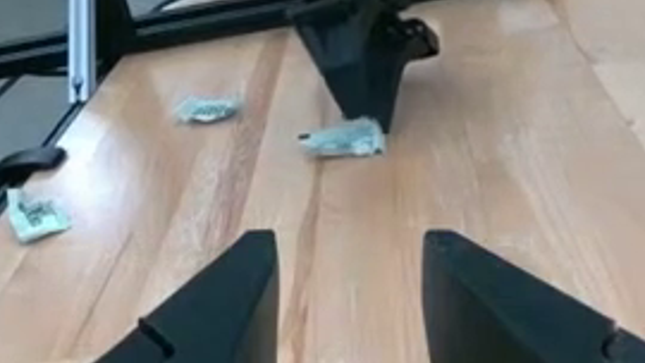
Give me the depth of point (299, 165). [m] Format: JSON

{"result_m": 0.504}

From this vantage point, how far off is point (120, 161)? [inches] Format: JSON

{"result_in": 22.3}

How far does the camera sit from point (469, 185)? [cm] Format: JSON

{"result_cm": 44.6}

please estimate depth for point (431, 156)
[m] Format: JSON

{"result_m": 0.483}

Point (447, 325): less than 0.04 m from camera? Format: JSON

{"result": false}

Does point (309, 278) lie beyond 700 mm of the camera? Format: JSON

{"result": false}

